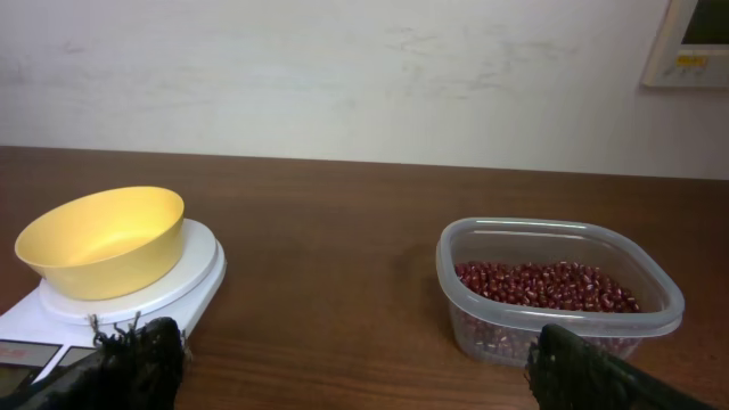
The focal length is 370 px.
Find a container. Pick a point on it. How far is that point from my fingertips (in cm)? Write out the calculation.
Where the fingertips would meet: pixel (360, 340), depth ≈ 9.5 cm
Container: pixel (497, 328), depth ≈ 25.4 cm
Forward = object depth - fingertip depth = 25.4 - 9.5 = 15.9 cm
Right of the fingertips ≈ 9.4 cm
Down from the fingertips ≈ 5.1 cm
Distance = sqrt(forward^2 + right^2 + down^2) = sqrt(15.9^2 + 9.4^2 + 5.1^2) = 19.2 cm
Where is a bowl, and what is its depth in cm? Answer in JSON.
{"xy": [103, 245], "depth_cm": 34.5}
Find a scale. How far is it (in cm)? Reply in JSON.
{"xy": [47, 334], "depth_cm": 27.9}
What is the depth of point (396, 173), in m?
0.595
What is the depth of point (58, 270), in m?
0.255
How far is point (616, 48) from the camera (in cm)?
51.0
